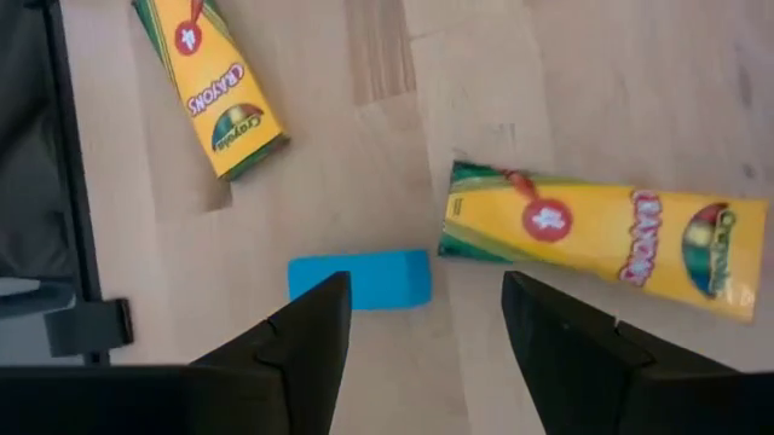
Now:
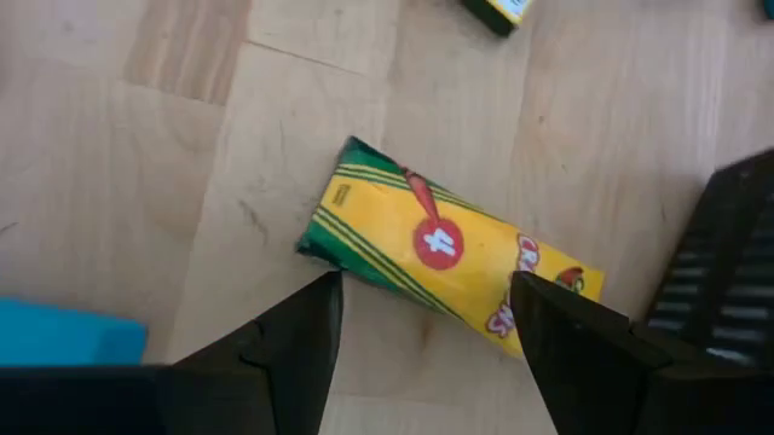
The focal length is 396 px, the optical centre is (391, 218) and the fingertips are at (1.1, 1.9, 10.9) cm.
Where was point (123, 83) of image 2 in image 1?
[356, 108]
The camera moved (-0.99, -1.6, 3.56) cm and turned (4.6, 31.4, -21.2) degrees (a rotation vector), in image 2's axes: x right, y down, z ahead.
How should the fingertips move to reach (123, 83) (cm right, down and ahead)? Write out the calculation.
Match in image 1: (356, 108)
Lens distortion: small, but the parallax is too slight for a reliable depth
Depth by eye ≈ 11.0 cm
Right of the camera ≈ -7.6 cm
Down from the camera ≈ -3.8 cm
Offset = (right, down, depth) − fingertips = (-7.6, -3.8, 11.0) − (1.1, 1.9, 10.9) = (-8.7, -5.7, 0.1) cm
Between the fingers? no
